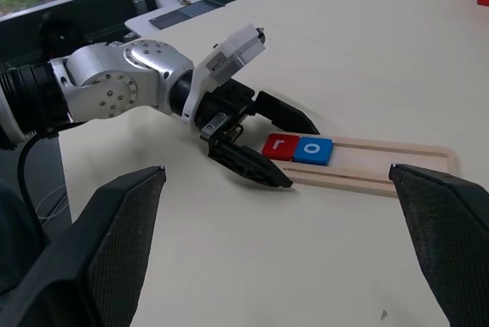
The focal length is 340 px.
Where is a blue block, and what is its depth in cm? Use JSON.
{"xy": [313, 151], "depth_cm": 30.6}
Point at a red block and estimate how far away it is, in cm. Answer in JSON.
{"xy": [279, 147], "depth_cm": 31.8}
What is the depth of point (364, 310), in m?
0.195
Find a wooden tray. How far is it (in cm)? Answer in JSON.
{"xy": [361, 162], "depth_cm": 29.2}
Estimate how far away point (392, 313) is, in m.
0.192
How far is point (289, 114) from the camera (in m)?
0.333
